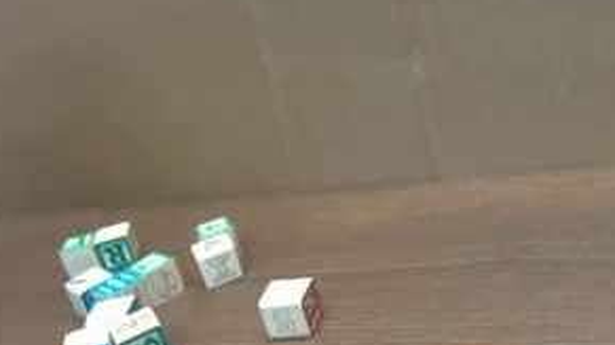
Measured side to side, is the T-lettered cube at x=290, y=301 larger than 2cm?
=> Yes.
what depth is the T-lettered cube at x=290, y=301 at
Reply in plain English.
=> The camera sees the T-lettered cube at x=290, y=301 at a depth of 45.4cm.
